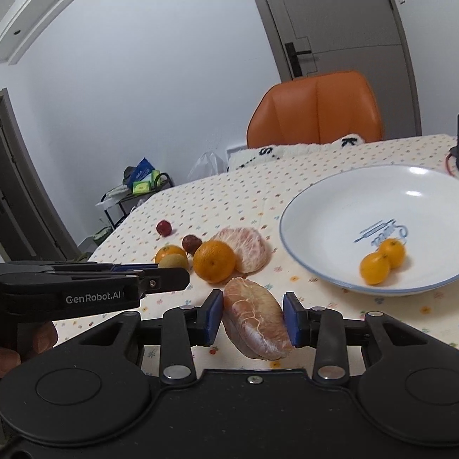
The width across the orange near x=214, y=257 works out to 4.1cm.
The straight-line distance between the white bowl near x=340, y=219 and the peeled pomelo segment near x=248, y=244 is 10.6cm.
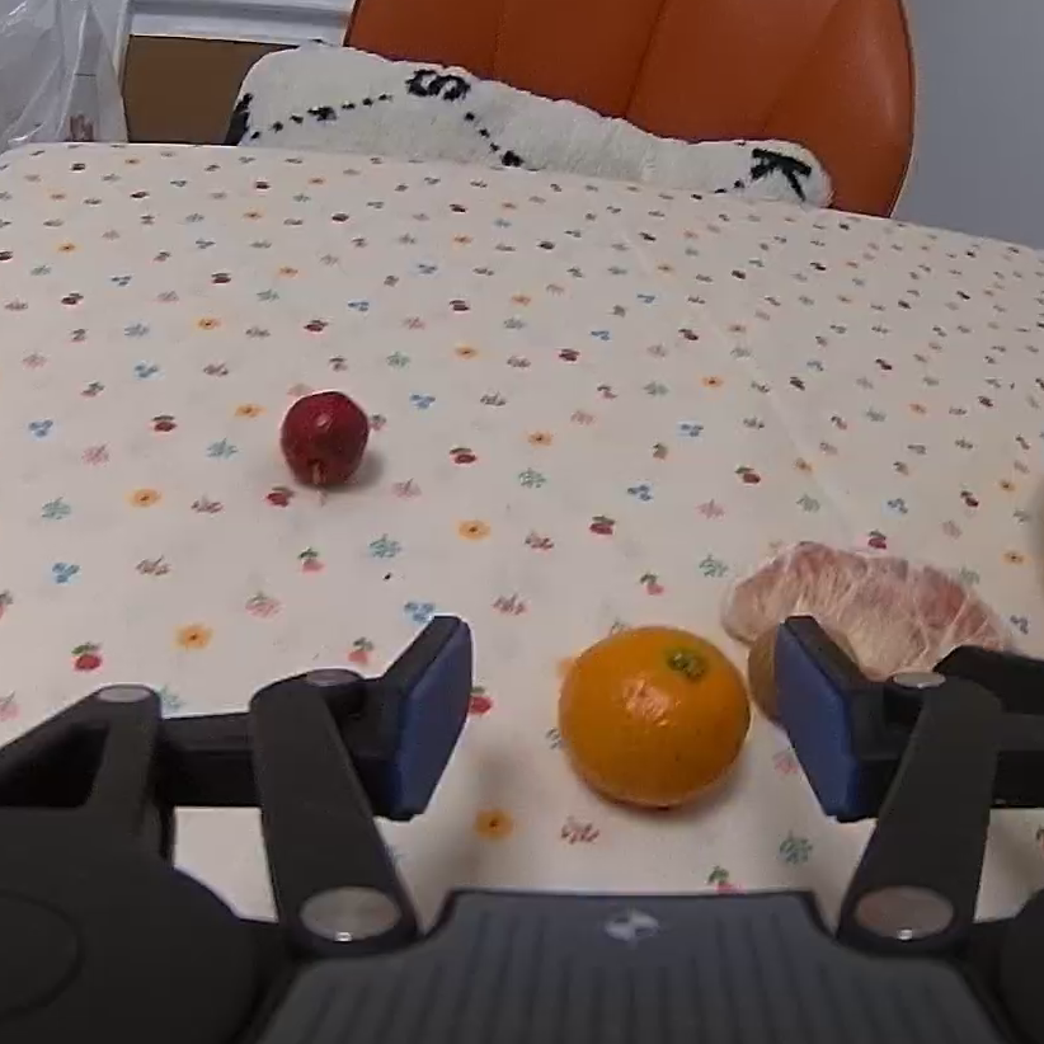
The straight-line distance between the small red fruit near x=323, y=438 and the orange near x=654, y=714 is 11.6cm.
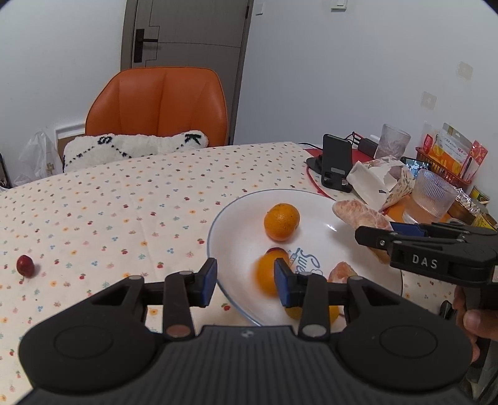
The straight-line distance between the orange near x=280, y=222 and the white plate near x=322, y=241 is 6.7cm.
